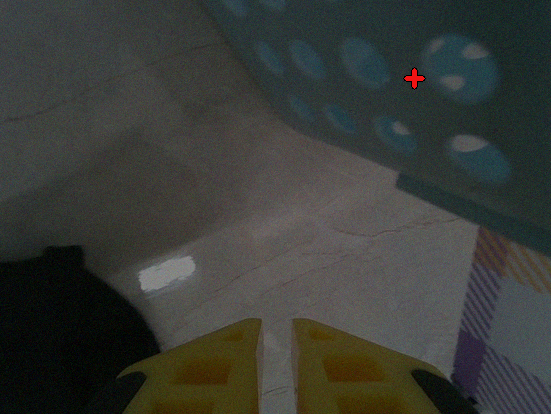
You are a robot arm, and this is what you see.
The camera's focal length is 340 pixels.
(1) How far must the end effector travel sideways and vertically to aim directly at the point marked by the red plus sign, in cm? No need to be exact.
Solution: 2 to the right and 7 up
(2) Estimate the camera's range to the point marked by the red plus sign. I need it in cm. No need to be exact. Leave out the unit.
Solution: 5
